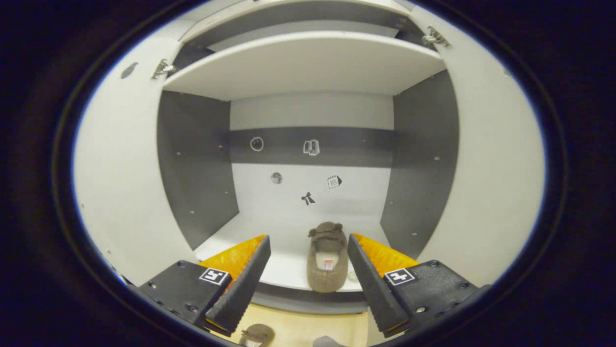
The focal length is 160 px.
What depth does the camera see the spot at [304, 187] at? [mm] 479 mm
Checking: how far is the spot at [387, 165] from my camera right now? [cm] 42.4 cm
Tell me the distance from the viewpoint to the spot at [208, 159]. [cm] 36.7 cm
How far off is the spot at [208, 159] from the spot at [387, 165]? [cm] 51.0 cm
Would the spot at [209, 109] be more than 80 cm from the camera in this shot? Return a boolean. false
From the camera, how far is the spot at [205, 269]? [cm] 6.4 cm
